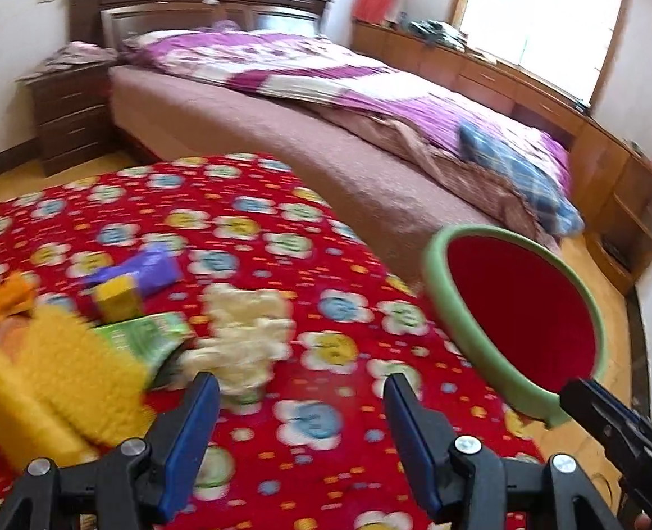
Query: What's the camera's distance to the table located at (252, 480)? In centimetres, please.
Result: The distance from the camera to the table located at (252, 480) is 16 cm.
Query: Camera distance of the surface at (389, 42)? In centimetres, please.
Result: The estimated depth of the surface at (389, 42) from the camera is 275 cm.
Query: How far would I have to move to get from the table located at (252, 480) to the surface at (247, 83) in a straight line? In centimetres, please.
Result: In the real scene, the table located at (252, 480) and the surface at (247, 83) are separated by 121 cm, point to point.
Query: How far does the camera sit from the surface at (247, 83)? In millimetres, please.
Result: The range from the camera to the surface at (247, 83) is 1073 mm.
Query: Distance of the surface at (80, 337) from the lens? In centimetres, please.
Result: From where the picture was taken, the surface at (80, 337) is about 15 cm away.
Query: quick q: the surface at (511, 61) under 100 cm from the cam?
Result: no
